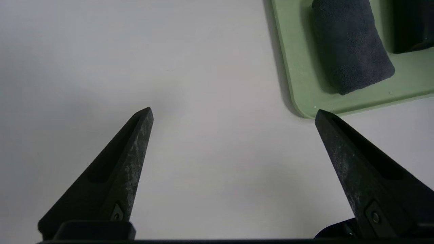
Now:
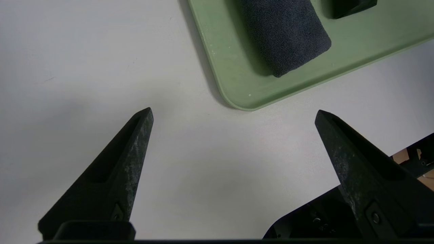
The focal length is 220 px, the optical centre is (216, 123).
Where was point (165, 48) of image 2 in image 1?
[252, 59]
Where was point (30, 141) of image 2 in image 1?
hidden
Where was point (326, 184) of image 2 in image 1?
hidden
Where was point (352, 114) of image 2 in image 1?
[407, 140]
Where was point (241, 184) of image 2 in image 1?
[299, 185]
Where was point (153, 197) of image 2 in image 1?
[223, 180]
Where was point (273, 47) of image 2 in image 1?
[344, 68]
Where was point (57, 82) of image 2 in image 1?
[169, 73]
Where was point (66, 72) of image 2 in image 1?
[177, 67]
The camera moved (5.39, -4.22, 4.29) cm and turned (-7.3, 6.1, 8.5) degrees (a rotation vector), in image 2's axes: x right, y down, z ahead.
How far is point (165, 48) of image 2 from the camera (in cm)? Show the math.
Match in image 1: (252, 59)
Lens distortion: small
Corrected for the turn = (252, 59) rotated by (7.3, -6.1, -8.5) degrees = (217, 25)
Parallax in x = 217 - 165 = 52 px
Pixels from centre = 217 - 216 = 1 px
Depth = (focal length * move right - pixels from centre * move ahead) / parallax = (220 * 5.39 - 1 * 4.29) / 52 = (1185.8 - 4.29) / 52 = 1181.51 / 52 = 22.7 cm
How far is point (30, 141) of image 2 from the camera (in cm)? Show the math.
Match in image 1: hidden, so can't triangulate
Depth ≈ 19.5 cm
